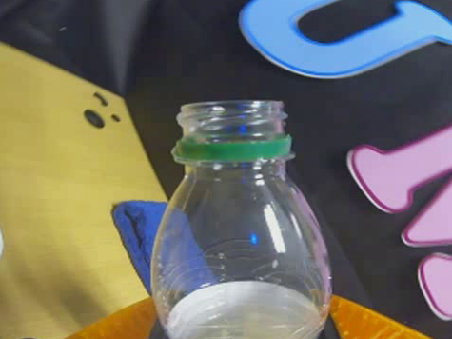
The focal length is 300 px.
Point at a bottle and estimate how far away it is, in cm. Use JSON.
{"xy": [240, 269], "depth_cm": 8.7}
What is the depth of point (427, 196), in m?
0.365
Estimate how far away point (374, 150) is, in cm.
39.2
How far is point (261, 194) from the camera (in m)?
0.089
